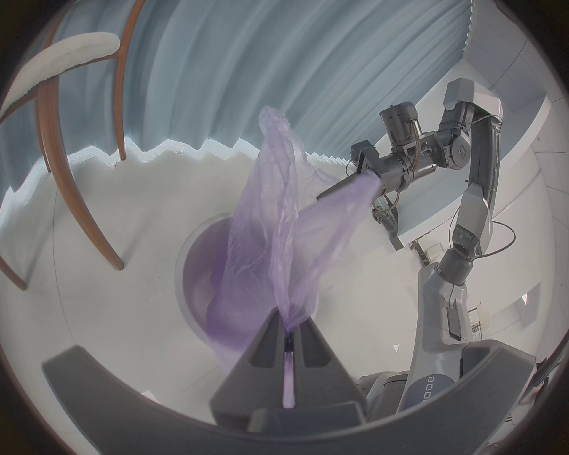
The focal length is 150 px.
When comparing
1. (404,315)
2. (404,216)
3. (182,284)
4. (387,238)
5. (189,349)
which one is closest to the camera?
(182,284)

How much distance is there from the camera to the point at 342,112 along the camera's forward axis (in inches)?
38.30

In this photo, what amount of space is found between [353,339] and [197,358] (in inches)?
22.91

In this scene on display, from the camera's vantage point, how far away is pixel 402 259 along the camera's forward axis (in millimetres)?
1373

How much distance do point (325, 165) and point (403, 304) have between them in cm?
141.1

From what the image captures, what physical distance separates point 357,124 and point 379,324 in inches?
65.67

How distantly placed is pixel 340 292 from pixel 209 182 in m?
0.725

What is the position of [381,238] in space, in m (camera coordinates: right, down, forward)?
(0.910, 0.093, 1.288)

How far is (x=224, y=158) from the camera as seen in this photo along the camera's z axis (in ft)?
2.236

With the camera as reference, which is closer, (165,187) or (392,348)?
(165,187)

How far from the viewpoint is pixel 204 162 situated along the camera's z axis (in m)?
0.602

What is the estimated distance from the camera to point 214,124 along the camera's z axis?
596 mm

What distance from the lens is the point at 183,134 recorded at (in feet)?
1.674

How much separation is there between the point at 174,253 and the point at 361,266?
90.4 centimetres

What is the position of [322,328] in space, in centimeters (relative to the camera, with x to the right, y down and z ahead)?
(13.9, 36.4, 48.8)

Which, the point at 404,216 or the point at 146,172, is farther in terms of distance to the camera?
the point at 404,216

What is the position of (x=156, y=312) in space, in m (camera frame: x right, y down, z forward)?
(-0.304, 0.200, 0.268)

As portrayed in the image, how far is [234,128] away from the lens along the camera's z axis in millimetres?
616

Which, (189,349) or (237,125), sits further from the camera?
(237,125)

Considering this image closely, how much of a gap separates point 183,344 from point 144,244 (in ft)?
0.905

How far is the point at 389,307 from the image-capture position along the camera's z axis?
2.580 ft

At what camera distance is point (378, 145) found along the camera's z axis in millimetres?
2018

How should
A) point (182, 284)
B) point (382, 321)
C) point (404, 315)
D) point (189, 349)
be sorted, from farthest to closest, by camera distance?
1. point (404, 315)
2. point (382, 321)
3. point (189, 349)
4. point (182, 284)
